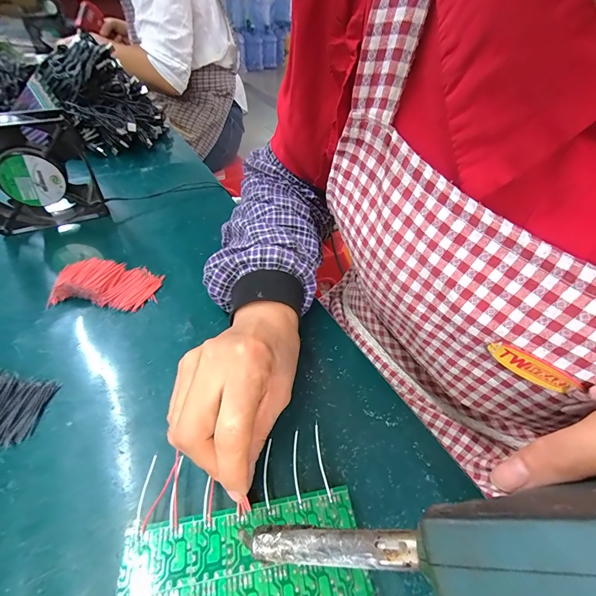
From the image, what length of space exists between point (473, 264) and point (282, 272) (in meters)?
0.151

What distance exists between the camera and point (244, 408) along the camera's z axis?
0.580 ft

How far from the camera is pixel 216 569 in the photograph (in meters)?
0.175

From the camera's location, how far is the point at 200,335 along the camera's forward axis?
0.301 meters

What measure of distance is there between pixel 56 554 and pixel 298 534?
0.497 ft

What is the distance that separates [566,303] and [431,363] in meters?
0.099

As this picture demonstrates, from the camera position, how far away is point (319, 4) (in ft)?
0.688

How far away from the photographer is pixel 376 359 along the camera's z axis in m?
0.331

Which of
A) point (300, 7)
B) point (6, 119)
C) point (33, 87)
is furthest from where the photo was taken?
point (33, 87)

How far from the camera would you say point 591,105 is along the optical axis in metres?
0.118

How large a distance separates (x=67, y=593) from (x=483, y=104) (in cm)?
32.4

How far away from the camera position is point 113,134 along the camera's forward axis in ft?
1.737

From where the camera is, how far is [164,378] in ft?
0.879

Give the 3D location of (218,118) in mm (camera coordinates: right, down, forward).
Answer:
(-239, -540, 974)

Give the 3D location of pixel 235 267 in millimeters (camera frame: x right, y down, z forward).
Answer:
(-55, -27, 286)

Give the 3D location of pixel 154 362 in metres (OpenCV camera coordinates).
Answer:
(-0.123, 0.056, 0.278)

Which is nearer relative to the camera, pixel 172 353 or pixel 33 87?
pixel 172 353

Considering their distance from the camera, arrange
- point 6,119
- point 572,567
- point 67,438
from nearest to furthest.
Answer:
1. point 572,567
2. point 67,438
3. point 6,119

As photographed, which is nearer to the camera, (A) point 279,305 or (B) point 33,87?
(A) point 279,305

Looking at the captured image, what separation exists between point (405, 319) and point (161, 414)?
19.4 centimetres

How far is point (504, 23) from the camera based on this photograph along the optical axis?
0.128 m

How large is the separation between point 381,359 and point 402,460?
0.367ft

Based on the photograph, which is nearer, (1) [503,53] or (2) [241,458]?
(1) [503,53]
